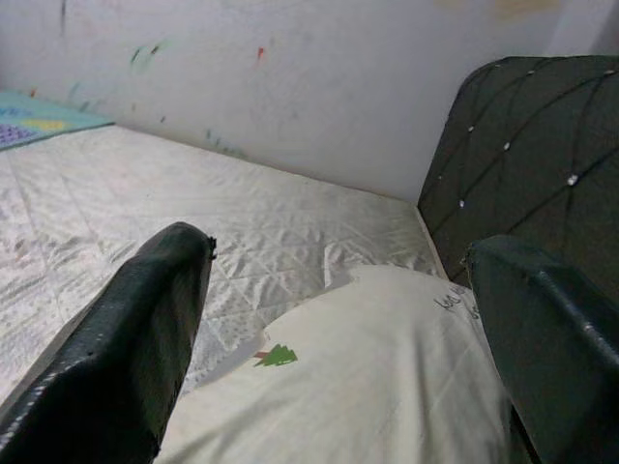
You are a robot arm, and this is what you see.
Could you estimate how far the spot at pixel <273, 267> is from the camera? 843 mm
The spot at pixel <153, 310> — depth? 65 mm
checking depth order, the spot at pixel <413, 377> or the spot at pixel <280, 41> nearer the camera? The spot at pixel <413, 377>
Report the depth value at the spot at pixel <331, 338>. 441 mm
So how far away from us is the spot at pixel <424, 388> in this picture? 393 mm
